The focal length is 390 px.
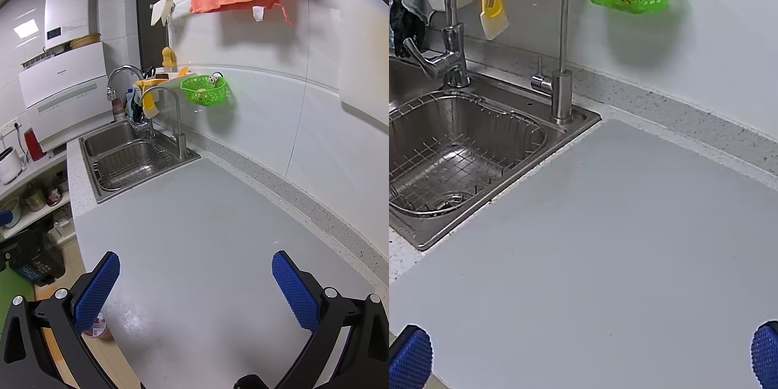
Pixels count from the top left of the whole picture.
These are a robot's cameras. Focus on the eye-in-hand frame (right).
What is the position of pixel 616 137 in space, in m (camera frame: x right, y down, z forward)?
(0.054, -0.096, 0.639)

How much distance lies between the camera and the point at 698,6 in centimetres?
52.9

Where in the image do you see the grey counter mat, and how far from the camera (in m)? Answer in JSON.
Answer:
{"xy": [652, 266], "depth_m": 0.435}

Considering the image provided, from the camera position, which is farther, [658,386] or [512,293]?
[512,293]

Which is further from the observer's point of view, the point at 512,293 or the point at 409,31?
the point at 409,31

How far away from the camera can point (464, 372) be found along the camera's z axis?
323 mm

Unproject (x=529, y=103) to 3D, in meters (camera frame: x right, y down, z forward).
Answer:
(-0.103, -0.176, 0.723)

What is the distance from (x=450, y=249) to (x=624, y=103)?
1.378 ft

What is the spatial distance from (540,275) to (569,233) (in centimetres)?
7.3

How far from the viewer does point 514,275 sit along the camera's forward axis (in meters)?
0.416

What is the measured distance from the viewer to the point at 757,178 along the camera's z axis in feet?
1.914

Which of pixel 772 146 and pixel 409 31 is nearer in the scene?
pixel 772 146

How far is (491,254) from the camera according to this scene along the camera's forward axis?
0.436 meters

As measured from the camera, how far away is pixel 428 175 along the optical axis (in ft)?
2.511

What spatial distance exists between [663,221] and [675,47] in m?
0.297

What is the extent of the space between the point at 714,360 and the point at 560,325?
6.37 inches

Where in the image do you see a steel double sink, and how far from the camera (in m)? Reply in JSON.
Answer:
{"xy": [426, 147], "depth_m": 0.770}

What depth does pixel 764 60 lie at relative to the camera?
1.680ft

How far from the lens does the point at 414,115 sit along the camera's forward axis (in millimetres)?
722
